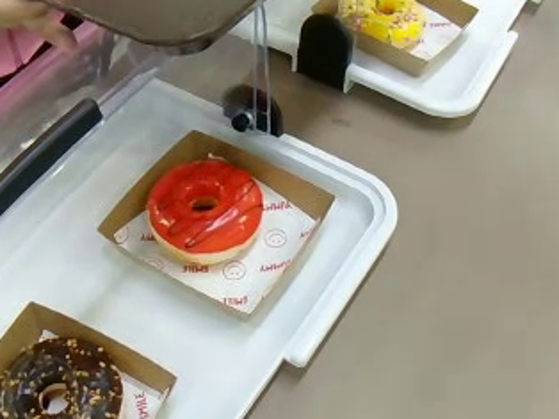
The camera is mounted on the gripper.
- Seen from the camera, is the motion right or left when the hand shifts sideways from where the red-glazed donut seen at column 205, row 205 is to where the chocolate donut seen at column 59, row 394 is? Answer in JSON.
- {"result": "left"}
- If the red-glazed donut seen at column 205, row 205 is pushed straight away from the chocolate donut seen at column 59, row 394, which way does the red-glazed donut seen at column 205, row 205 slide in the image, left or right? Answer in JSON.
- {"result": "right"}
